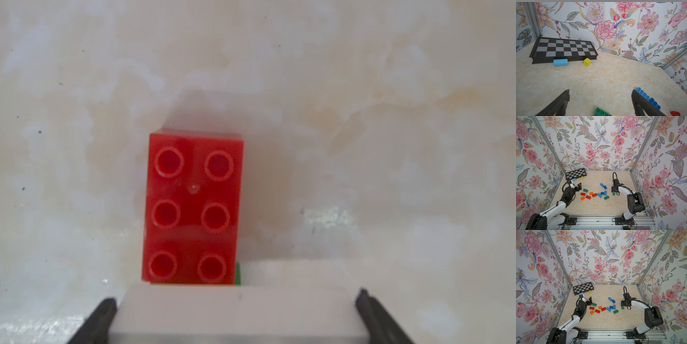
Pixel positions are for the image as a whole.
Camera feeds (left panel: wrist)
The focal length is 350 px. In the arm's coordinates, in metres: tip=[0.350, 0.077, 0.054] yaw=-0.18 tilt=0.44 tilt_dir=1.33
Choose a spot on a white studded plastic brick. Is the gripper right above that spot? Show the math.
White studded plastic brick: at (237, 343)
Spot straight below the gripper: (239, 326)
Gap right in the picture ≈ -0.001 m
Gap up in the picture ≈ 0.007 m, ignoring height (the point only appears below the landing spot because of the viewpoint)
Picture right, in the arm's axes = (cos(yaw), sin(yaw)) = (cos(-0.18), sin(-0.18)) = (0.984, -0.179)
Picture up, in the arm's axes = (-sin(yaw), cos(yaw)) = (0.179, 0.984)
Move = gap right × picture right + gap up × picture up = -0.001 × (0.984, -0.179) + 0.007 × (0.179, 0.984) = (0.000, 0.007) m
Goal = tip + move = (0.350, 0.077) + (0.000, 0.007) = (0.350, 0.084) m
Length of the move = √(0.000² + 0.007²) = 0.007 m
Lined up (within 0.02 m)? 0.007 < 0.02, so yes
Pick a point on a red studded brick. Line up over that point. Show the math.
Red studded brick: at (196, 210)
Spot straight below the gripper: (239, 326)
Gap right in the picture ≈ -0.014 m
Gap up in the picture ≈ 0.024 m
Picture right, in the arm's axes = (cos(yaw), sin(yaw)) = (cos(-0.18), sin(-0.18)) = (0.984, -0.179)
Picture up, in the arm's axes = (-sin(yaw), cos(yaw)) = (0.179, 0.984)
Move = gap right × picture right + gap up × picture up = -0.014 × (0.984, -0.179) + 0.024 × (0.179, 0.984) = (-0.009, 0.026) m
Goal = tip + move = (0.350, 0.077) + (-0.009, 0.026) = (0.341, 0.103) m
Length of the move = √((-0.009)² + 0.026²) = 0.028 m
Lined up already (within 0.02 m)? 0.028 ≥ 0.02, so no
